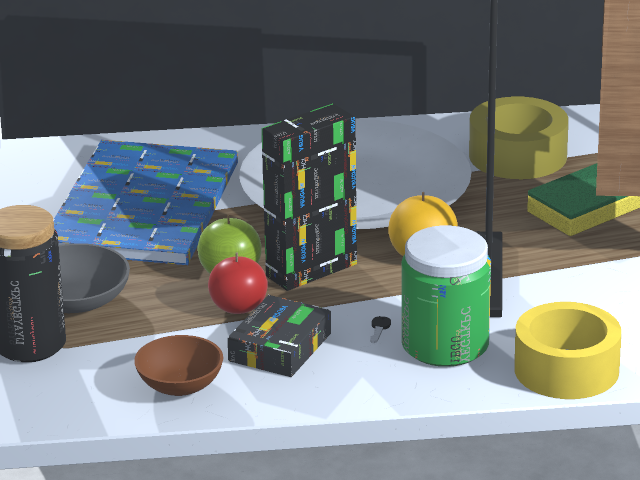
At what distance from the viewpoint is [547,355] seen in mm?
2329

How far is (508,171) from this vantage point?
107.54 inches

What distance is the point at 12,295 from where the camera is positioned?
7.788ft

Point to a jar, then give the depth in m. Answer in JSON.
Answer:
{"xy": [30, 285], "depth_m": 2.369}

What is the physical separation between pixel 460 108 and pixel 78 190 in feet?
2.183

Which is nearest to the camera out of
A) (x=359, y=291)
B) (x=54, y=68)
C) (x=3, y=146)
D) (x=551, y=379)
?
(x=551, y=379)

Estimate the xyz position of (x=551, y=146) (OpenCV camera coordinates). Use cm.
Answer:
(26.0, -10.5, 272.6)

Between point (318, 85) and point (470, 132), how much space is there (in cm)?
42.0

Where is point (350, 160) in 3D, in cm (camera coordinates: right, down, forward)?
(3.2, -8.2, 250.8)

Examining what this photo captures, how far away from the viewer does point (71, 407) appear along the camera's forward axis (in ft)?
7.706

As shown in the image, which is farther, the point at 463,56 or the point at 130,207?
the point at 463,56

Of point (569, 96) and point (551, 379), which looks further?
point (569, 96)

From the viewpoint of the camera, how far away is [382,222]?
2.623 meters

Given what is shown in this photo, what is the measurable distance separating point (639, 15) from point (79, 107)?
966 mm

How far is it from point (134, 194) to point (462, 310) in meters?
0.487

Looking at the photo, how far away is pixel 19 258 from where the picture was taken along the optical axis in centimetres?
235.2

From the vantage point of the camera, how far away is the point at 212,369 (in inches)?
93.72

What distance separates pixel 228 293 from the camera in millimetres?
2460
